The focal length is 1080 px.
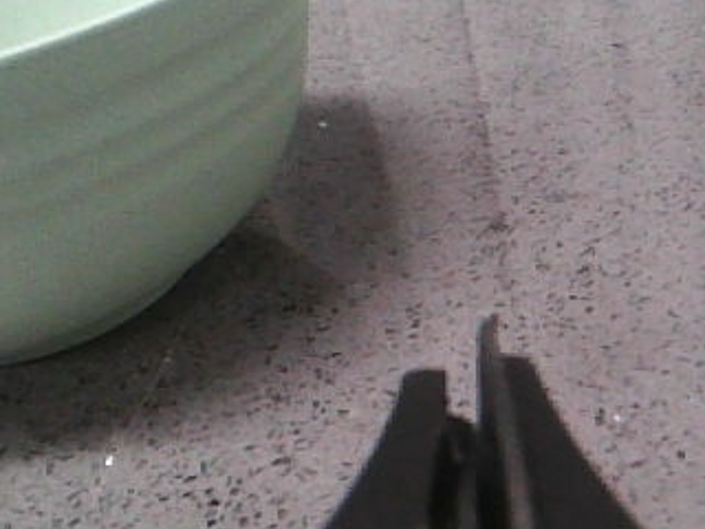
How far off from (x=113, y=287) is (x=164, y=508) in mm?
54

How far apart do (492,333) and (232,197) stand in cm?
7.3

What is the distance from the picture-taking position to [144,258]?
26.3 cm

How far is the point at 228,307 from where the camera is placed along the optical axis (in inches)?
12.11

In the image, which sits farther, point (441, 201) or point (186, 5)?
point (441, 201)

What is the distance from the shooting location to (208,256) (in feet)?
1.10

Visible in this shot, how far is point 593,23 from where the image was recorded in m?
0.43

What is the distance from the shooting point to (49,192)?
234 mm

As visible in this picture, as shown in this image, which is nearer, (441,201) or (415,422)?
(415,422)

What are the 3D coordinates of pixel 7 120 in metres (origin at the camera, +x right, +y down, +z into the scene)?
(-0.067, -0.029, 0.218)

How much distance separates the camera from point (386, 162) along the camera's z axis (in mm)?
365

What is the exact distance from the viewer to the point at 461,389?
0.351 ft

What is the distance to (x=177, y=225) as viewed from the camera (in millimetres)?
263

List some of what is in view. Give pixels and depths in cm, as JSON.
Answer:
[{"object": "bowl", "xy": [18, 135], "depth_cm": 22.1}]

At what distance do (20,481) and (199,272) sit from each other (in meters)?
0.08

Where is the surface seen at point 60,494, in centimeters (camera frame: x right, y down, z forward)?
(-6.4, 5.1, 25.8)

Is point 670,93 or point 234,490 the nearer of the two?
point 234,490

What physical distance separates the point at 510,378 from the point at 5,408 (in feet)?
0.69
